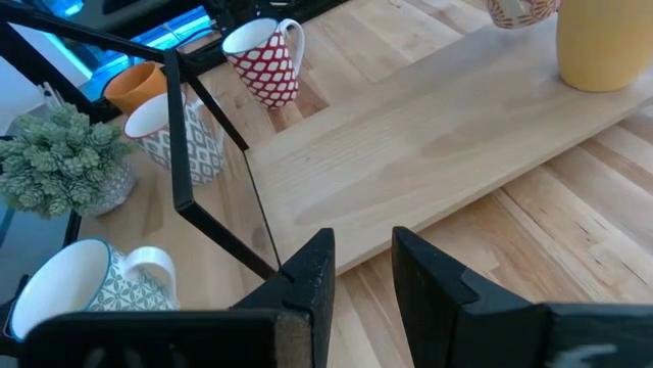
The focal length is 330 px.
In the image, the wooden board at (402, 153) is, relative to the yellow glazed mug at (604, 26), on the left.
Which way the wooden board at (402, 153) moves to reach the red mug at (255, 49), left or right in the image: left.
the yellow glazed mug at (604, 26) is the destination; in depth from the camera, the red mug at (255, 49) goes closer
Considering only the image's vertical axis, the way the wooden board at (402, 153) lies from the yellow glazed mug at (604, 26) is down.
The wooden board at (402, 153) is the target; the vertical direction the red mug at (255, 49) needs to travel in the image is down.
